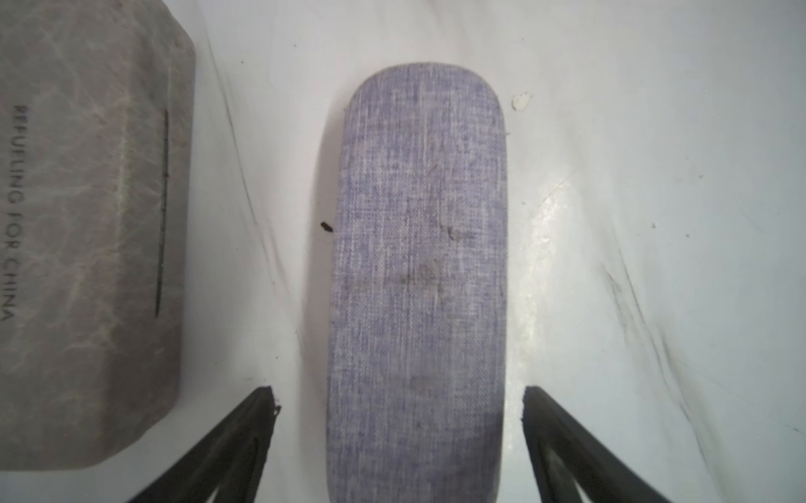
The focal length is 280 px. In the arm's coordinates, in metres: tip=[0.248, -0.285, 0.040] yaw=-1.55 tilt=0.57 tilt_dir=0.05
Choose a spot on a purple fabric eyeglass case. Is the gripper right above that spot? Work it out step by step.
Purple fabric eyeglass case: at (419, 261)
Where the gripper would land: (399, 404)
Offset right in the image ≈ 0.007 m
Offset up in the image ≈ 0.045 m
Image right, in the arm's axes = (cos(yaw), sin(yaw)) = (cos(-1.55), sin(-1.55)) = (0.021, -1.000)
Image up, in the arm's axes = (-sin(yaw), cos(yaw)) = (1.000, 0.021)
Move = offset right · image right + offset up · image up = 0.007 · (0.021, -1.000) + 0.045 · (1.000, 0.021) = (0.045, -0.006) m
Target = tip + move = (0.248, -0.285) + (0.045, -0.006) = (0.293, -0.291) m
Distance to move = √(0.045² + (-0.006)²) = 0.045 m
Lined up (within 0.02 m)? 0.045 ≥ 0.02, so no
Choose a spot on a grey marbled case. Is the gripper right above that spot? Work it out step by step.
Grey marbled case: at (87, 217)
Where the gripper would land: (399, 404)
Offset right in the image ≈ -0.102 m
Offset up in the image ≈ 0.058 m
Image right, in the arm's axes = (cos(yaw), sin(yaw)) = (cos(-1.55), sin(-1.55)) = (0.021, -1.000)
Image up, in the arm's axes = (-sin(yaw), cos(yaw)) = (1.000, 0.021)
Move = offset right · image right + offset up · image up = -0.102 · (0.021, -1.000) + 0.058 · (1.000, 0.021) = (0.056, 0.103) m
Target = tip + move = (0.248, -0.285) + (0.056, 0.103) = (0.304, -0.182) m
Distance to move = √(0.056² + 0.103²) = 0.117 m
Lined up (within 0.02 m)? 0.117 ≥ 0.02, so no
